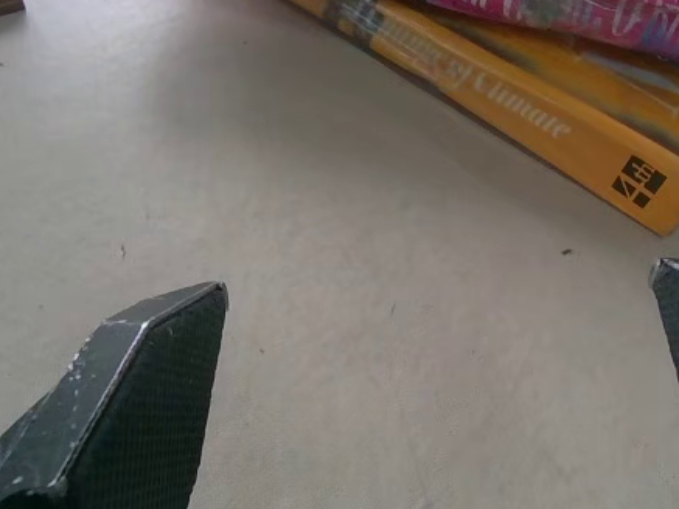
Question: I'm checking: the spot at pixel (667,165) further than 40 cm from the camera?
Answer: No.

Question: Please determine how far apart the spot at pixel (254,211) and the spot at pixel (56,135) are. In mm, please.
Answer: 61 mm.

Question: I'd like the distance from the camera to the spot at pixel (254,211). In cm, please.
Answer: 16.9 cm.

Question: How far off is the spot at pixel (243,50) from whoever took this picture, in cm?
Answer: 20.8 cm.

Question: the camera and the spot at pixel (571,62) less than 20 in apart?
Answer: Yes.

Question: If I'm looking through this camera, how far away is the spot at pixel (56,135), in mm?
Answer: 178 mm.

